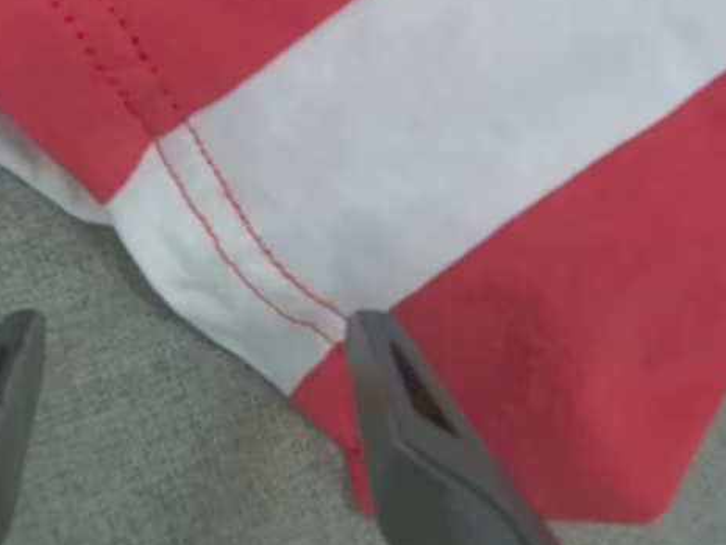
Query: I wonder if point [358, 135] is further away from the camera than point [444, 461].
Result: Yes
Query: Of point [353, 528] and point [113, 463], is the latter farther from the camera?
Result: No
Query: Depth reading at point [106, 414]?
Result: 10.0 cm
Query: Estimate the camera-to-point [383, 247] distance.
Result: 10.9 cm
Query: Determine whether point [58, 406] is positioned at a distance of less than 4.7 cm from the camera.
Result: No
